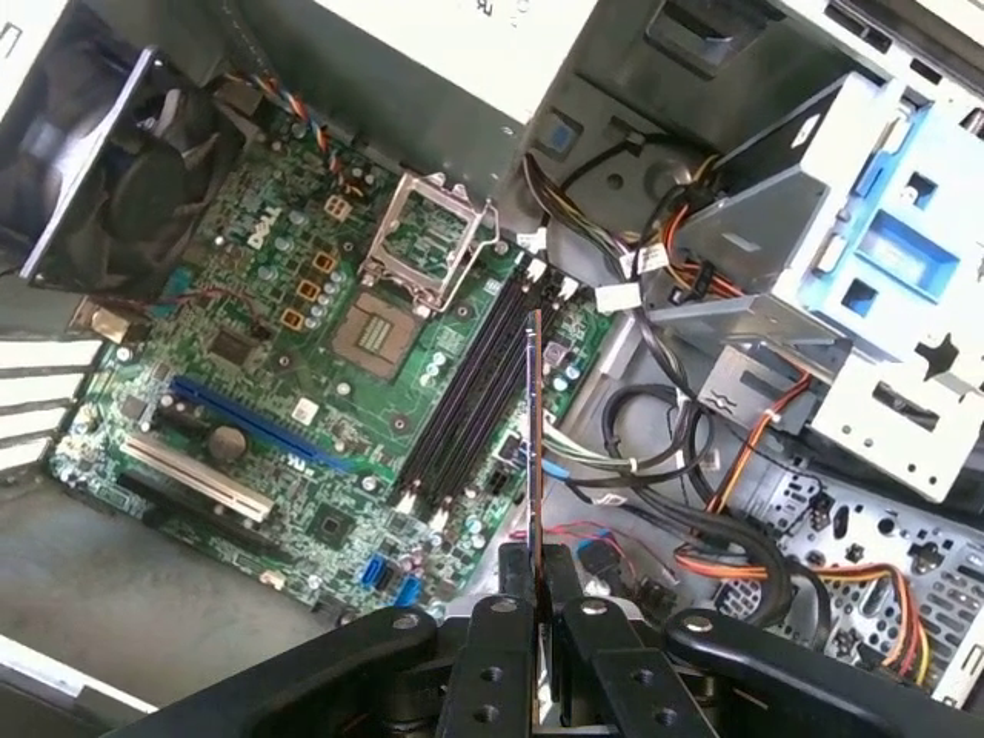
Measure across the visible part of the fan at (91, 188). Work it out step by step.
Real span: about 8.7 cm
Opposite edges: (37, 283), (165, 61)
Apparent span = sqrt((165 - 37)^2 + (283 - 61)^2) = 256 px
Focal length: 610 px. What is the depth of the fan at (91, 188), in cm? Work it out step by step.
Distance = focal length * real span / apparent span = 610 * 8.7 / 256 = 20.7 cm
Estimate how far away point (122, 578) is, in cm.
29.8
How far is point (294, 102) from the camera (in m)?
0.254
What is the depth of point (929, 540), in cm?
27.1
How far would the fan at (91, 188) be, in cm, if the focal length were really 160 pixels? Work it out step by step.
Distance = focal length * real span / apparent span = 160 * 8.7 / 256 = 5.4 cm
